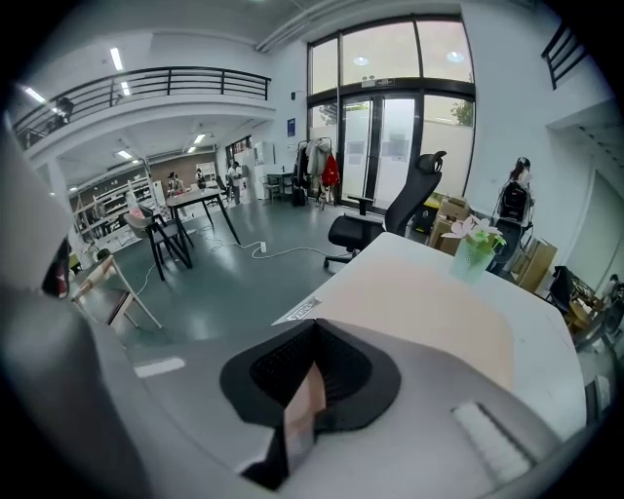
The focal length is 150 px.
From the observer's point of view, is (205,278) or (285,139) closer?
(205,278)

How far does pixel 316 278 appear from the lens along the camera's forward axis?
1.323 meters

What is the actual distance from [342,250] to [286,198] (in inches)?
104.26

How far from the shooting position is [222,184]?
192.30 inches

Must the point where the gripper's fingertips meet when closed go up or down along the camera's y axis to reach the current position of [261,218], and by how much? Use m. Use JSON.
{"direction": "up", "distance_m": 0.568}

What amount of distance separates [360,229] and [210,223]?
9.006ft

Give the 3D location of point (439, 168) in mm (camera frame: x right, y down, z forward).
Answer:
(818, -516, 723)

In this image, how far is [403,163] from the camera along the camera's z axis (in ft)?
7.037

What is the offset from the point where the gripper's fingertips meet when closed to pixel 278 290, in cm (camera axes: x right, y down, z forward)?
(-29.7, 31.9, 107.7)

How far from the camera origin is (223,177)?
17.137 ft

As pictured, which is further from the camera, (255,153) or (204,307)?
(255,153)

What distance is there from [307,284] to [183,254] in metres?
1.543

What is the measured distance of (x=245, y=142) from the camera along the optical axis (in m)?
4.318

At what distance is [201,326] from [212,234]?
168.9cm

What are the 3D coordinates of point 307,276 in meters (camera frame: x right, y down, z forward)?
(-0.065, 0.276, 1.341)

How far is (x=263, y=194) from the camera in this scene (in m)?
3.851

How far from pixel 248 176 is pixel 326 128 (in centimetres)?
283.5

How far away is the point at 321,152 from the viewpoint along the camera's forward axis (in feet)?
8.503

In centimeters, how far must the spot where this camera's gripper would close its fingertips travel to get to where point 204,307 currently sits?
130.4

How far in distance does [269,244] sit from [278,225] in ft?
1.957

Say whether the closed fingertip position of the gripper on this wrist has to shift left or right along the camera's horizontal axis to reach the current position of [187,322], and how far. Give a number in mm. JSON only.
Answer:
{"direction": "left", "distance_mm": 952}

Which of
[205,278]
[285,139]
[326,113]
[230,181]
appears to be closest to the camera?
[205,278]

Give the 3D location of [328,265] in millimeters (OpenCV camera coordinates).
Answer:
(135, 192, 1463)

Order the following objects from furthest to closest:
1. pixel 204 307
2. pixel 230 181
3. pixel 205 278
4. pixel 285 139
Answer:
pixel 230 181
pixel 285 139
pixel 205 278
pixel 204 307

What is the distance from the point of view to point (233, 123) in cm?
330.9

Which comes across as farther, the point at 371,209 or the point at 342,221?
the point at 371,209

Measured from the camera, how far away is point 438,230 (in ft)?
4.856
